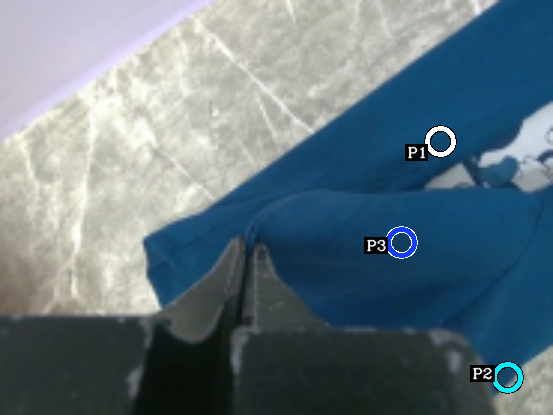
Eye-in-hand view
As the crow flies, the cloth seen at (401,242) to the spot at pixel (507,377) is 12.8 cm.
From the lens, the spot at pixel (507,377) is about 27.4 cm away.
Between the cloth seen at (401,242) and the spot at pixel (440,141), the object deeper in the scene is the spot at pixel (440,141).
